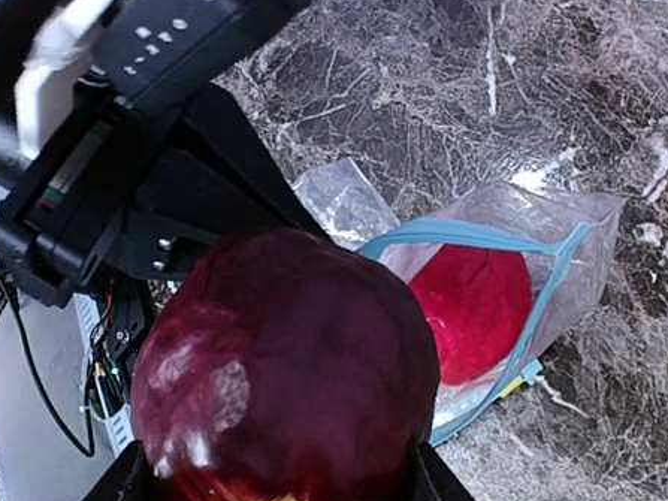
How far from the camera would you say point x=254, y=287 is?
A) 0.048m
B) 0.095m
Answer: B
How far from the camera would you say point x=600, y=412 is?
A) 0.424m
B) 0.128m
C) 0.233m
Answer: C
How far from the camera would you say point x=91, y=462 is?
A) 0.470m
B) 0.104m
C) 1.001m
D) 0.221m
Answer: A
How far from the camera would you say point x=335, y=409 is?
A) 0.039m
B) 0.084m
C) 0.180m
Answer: B
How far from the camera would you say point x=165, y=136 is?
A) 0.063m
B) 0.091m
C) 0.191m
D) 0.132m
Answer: D
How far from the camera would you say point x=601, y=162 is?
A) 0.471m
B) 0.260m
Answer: B
